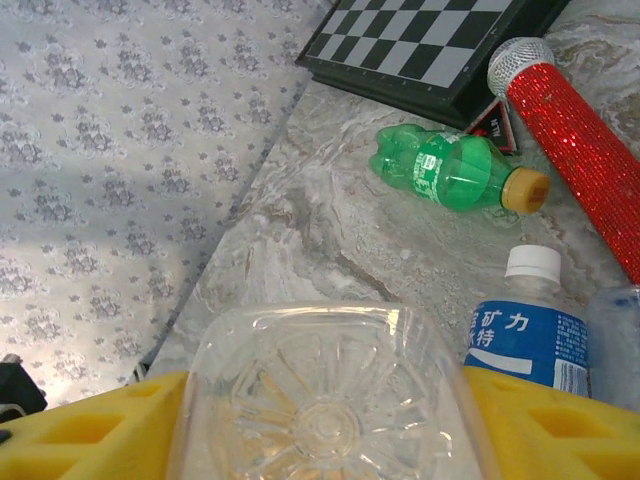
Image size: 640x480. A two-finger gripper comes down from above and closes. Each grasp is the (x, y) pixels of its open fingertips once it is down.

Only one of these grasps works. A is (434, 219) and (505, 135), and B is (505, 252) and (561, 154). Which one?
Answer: A

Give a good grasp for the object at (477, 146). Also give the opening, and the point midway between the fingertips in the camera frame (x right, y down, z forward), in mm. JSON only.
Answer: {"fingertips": [[413, 213], [461, 131]], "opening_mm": 82, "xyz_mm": [100, -59, 336]}

